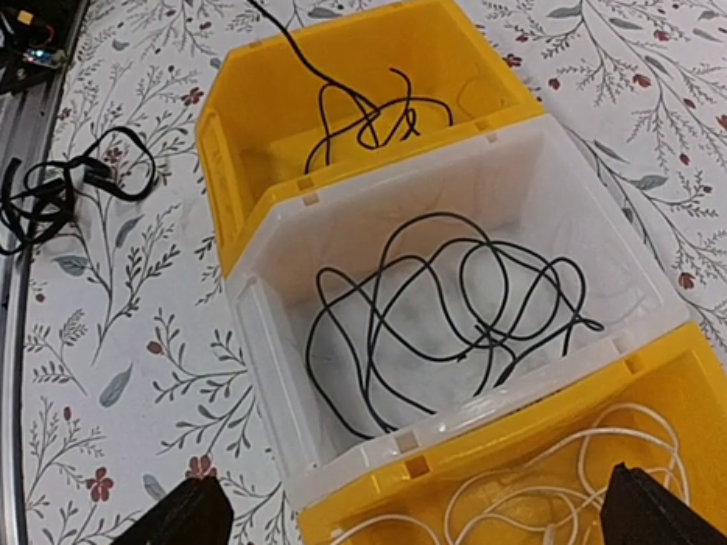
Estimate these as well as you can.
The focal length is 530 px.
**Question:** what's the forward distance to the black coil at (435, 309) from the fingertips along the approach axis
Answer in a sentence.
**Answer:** The forward distance from the fingertips along the approach axis to the black coil at (435, 309) is 176 mm.

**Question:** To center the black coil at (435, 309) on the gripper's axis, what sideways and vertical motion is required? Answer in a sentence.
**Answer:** To center the black coil at (435, 309) on the tool axis, the gripper moves 15 mm right and 68 mm down.

